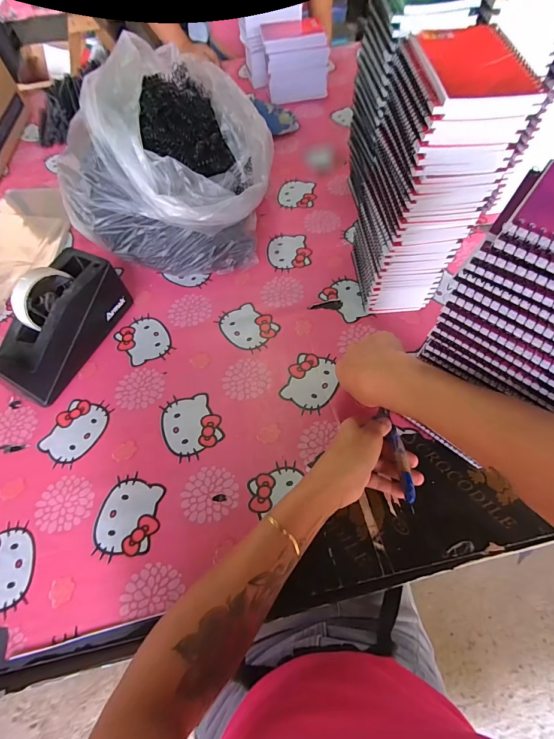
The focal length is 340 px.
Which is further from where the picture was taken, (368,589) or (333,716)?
(368,589)

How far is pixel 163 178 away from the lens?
17.94 inches

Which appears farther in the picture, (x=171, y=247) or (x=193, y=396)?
(x=171, y=247)

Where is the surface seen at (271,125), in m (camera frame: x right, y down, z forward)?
(-0.012, -0.524, 0.732)

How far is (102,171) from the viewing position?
0.454 m

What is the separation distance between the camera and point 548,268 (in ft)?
0.666

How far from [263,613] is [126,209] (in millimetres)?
515

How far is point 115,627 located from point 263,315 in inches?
16.37

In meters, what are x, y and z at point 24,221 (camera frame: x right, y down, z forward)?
(-0.568, -0.334, 0.769)

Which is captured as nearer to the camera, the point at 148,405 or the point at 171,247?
the point at 148,405

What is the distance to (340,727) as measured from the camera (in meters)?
0.234

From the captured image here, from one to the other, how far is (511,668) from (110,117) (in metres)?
1.640

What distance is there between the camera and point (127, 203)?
0.474 metres

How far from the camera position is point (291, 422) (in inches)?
17.47

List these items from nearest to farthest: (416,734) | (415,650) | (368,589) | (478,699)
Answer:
(416,734)
(368,589)
(415,650)
(478,699)

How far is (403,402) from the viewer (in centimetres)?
29.4

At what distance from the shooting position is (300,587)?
36.1 cm

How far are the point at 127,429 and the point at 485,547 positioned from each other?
44.7 cm

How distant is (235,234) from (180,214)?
114mm

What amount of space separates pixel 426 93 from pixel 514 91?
6.7 centimetres

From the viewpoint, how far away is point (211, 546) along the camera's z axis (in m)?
0.382

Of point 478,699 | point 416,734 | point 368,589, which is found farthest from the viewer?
point 478,699

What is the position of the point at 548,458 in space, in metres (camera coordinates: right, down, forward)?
(0.182, 0.059, 0.228)
